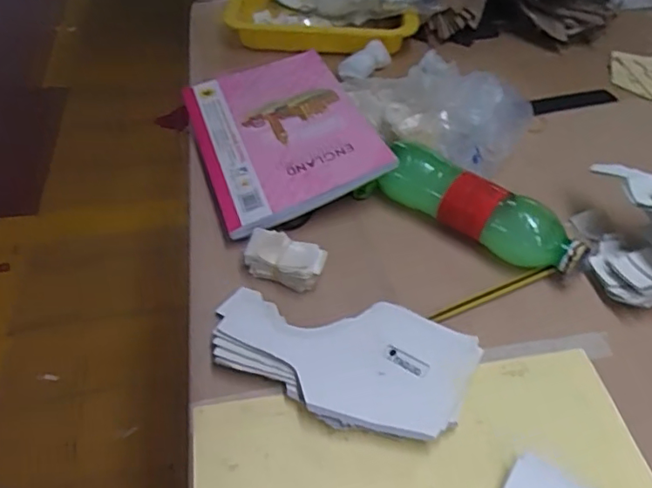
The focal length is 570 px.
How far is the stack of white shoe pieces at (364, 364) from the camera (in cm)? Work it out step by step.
Opposite edges: (212, 340), (468, 381)
True size ≈ 20.5 cm
Size in pixels = √((468 − 212)² + (381 − 340)²) = 259 px
Distance = focal length × true size / size in pixels = 570 × 20.5 / 259 = 45.1 cm
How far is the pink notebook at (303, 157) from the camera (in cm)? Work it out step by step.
Opposite edges: (221, 218), (397, 158)
True size ≈ 19.8 cm
Size in pixels = √((397 − 221)² + (218 − 158)²) = 186 px
Distance = focal length × true size / size in pixels = 570 × 19.8 / 186 = 60.7 cm
